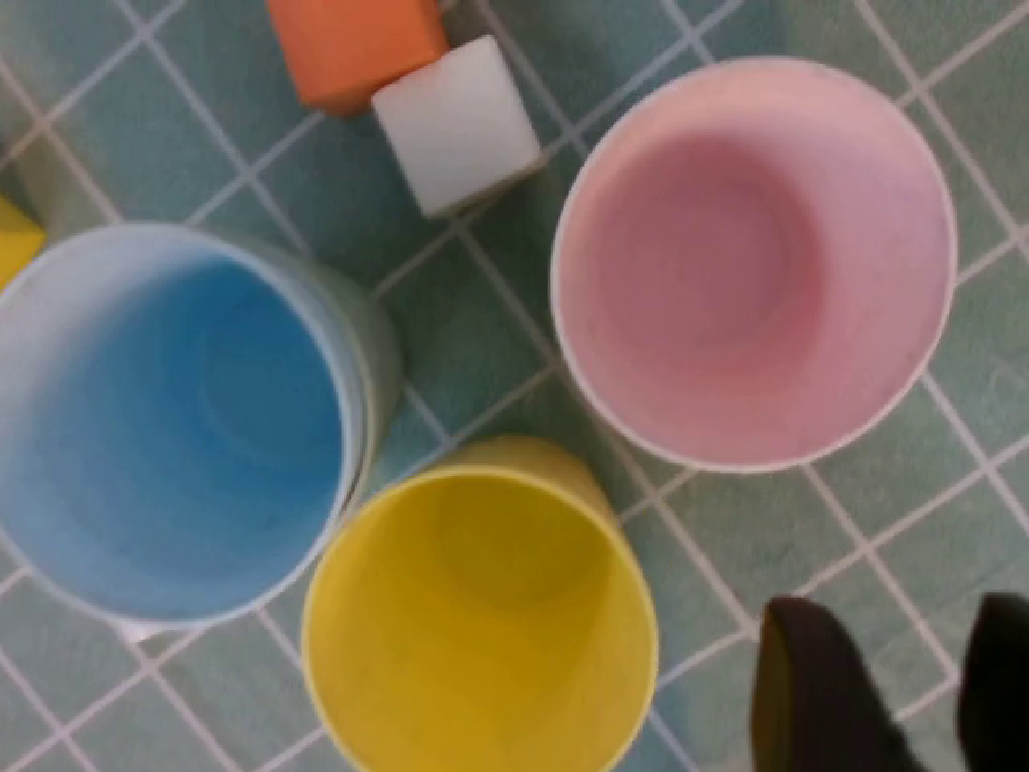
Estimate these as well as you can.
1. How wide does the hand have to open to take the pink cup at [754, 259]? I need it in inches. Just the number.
3.1
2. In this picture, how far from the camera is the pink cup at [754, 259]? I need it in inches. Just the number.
10.1
